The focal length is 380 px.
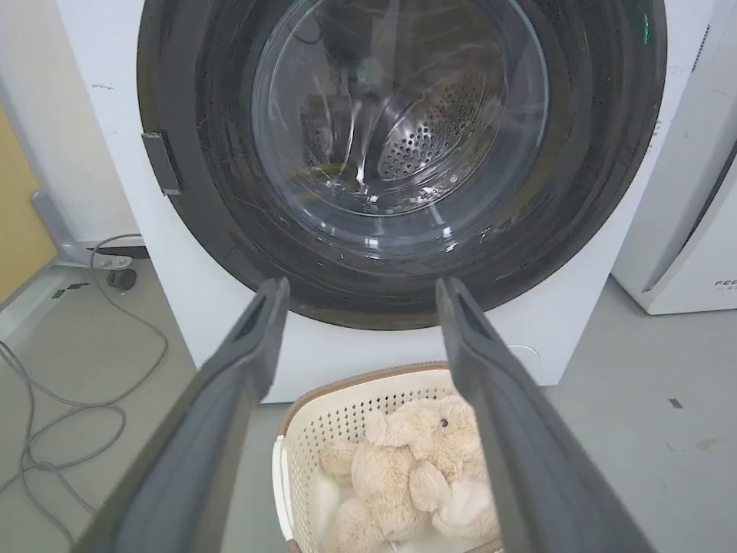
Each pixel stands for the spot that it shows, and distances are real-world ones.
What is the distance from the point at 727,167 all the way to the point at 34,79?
4.624 feet

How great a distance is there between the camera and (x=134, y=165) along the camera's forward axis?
0.39m

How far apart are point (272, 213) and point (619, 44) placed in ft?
1.23

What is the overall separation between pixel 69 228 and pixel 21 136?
10.13 inches

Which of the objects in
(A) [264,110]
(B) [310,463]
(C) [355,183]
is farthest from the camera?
(B) [310,463]

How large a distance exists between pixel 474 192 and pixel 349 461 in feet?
1.37

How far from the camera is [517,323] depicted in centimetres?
56.6

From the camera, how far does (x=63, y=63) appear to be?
2.552ft

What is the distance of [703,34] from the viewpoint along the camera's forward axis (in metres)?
0.34

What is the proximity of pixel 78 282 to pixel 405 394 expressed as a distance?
98.3cm

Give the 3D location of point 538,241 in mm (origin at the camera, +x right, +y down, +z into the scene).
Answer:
(199, -41, 440)

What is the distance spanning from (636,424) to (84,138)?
1.32 metres

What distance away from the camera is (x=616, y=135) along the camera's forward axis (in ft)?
1.18

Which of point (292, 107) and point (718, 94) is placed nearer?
point (292, 107)

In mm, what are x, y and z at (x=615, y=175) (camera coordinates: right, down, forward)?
(255, -105, 381)

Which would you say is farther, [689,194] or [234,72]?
[689,194]

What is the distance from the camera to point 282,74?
14.67 inches

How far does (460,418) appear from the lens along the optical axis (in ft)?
1.54

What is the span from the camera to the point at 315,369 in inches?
23.82

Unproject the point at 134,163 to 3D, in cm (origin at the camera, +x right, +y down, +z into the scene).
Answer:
(-24.8, -11.9, 39.1)

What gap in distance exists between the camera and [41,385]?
0.75 meters

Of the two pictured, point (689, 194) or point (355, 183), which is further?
point (689, 194)

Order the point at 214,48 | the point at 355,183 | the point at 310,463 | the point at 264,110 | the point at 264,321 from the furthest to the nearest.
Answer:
the point at 310,463 → the point at 355,183 → the point at 264,110 → the point at 214,48 → the point at 264,321
